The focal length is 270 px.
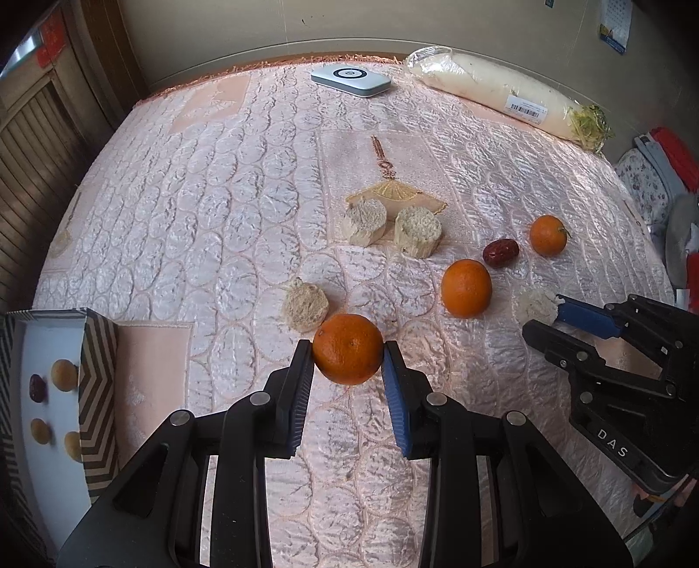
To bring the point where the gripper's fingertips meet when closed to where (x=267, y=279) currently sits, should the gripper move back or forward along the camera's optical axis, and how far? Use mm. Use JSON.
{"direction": "forward", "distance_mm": 36}

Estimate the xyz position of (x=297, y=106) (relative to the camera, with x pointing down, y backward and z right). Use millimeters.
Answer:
(-205, -255, -55)

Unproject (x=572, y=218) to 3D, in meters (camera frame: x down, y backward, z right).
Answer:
(-0.068, -0.195, 0.230)

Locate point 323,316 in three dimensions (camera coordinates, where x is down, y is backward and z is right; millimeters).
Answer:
(17, -145, -12)

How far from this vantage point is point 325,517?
0.108 m

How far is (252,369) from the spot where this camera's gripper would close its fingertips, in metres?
0.056

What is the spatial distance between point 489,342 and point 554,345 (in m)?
0.044

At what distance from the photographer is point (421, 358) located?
14.6cm

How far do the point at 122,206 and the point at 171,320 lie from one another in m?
0.163

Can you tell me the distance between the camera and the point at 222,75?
1.049ft

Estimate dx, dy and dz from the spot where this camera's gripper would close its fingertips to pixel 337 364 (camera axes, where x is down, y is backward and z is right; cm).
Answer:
(-0.2, 2.3, -0.3)

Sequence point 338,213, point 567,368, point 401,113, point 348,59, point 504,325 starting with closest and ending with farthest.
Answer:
1. point 567,368
2. point 504,325
3. point 338,213
4. point 401,113
5. point 348,59

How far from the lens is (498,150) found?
232mm

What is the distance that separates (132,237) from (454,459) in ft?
0.879

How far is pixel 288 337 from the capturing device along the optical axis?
15.2 cm

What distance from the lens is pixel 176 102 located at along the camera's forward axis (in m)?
0.289

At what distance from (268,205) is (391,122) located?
6.29 inches

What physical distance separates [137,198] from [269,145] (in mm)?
147

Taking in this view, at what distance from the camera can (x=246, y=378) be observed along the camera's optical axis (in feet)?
0.459

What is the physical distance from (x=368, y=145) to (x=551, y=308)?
0.203m

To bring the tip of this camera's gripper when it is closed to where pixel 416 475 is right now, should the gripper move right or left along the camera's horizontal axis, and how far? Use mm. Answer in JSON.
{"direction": "right", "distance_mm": 40}

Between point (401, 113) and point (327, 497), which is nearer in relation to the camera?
point (327, 497)

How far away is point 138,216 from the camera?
191mm

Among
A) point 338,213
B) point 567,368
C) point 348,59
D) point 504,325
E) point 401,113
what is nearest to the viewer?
point 567,368

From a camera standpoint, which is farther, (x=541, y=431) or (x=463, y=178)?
(x=463, y=178)

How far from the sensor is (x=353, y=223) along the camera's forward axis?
0.164 meters

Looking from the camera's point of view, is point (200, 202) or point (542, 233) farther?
point (200, 202)
